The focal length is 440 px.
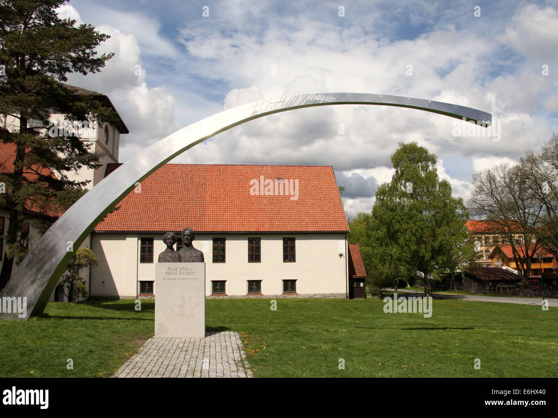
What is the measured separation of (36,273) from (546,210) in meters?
43.0

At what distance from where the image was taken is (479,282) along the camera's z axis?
4937 centimetres

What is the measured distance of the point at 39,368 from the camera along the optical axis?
709cm

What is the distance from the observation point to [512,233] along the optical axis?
43411 mm

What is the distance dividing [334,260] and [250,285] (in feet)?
20.4

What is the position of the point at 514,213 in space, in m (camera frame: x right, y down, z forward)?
(22.95, 0.44, 42.88)

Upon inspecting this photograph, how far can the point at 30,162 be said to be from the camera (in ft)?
50.8

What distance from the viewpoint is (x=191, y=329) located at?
10.9 metres

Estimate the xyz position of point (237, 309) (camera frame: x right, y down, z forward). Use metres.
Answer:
(-2.15, 5.18, 22.57)

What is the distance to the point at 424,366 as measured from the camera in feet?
26.8

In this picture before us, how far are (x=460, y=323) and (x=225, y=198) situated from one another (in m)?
20.1

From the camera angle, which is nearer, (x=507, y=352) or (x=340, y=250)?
(x=507, y=352)

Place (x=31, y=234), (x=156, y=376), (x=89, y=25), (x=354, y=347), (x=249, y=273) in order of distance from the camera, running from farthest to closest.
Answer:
(x=249, y=273), (x=31, y=234), (x=89, y=25), (x=354, y=347), (x=156, y=376)

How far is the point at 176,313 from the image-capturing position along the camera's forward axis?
429 inches

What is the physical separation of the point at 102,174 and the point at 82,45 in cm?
1800

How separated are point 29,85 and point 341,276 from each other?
2275 cm

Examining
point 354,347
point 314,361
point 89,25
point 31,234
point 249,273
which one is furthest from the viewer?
point 249,273

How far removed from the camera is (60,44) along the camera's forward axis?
15.9m

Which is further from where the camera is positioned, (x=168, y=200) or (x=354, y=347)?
(x=168, y=200)

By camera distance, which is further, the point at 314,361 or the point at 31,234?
the point at 31,234

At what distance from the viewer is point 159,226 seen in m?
30.2

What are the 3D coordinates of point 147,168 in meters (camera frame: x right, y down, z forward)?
(-3.35, -1.03, 11.09)

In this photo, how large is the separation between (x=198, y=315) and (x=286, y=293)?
20170 mm
